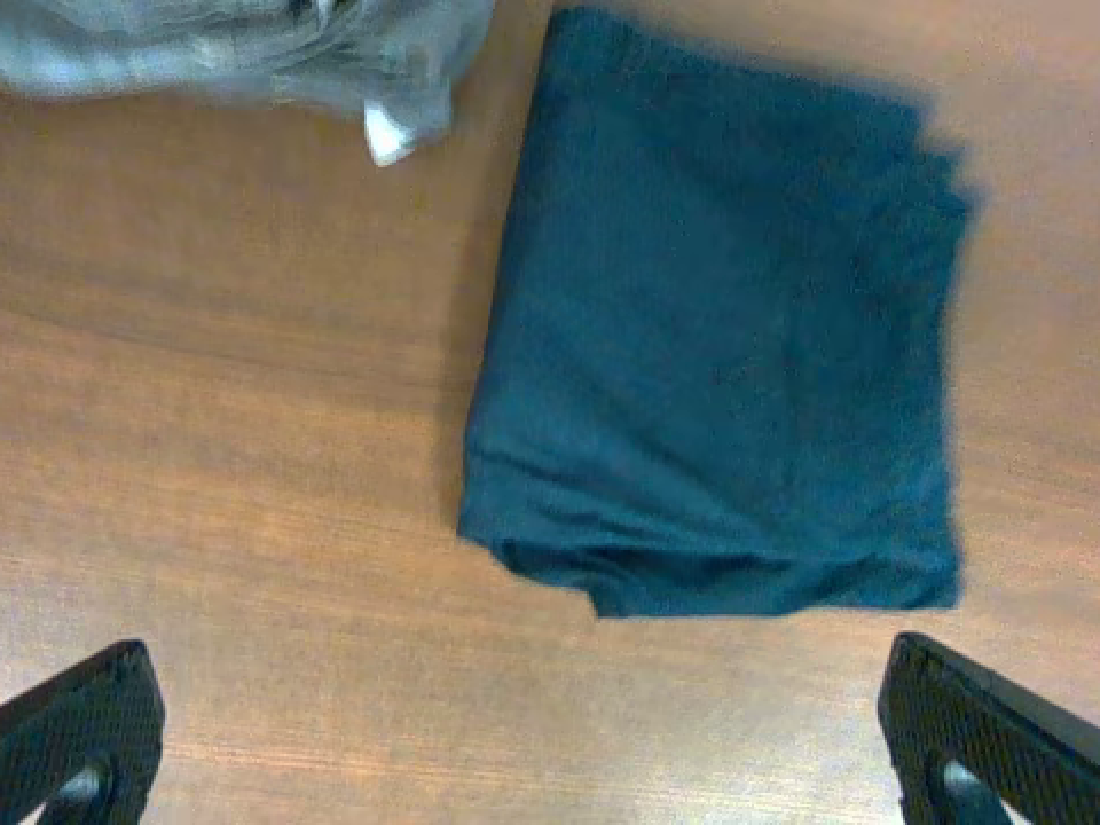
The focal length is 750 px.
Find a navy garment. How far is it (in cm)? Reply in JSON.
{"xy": [704, 461], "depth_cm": 36.3}
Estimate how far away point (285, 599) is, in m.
0.348
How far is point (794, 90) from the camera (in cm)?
42.3
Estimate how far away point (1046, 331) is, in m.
0.440
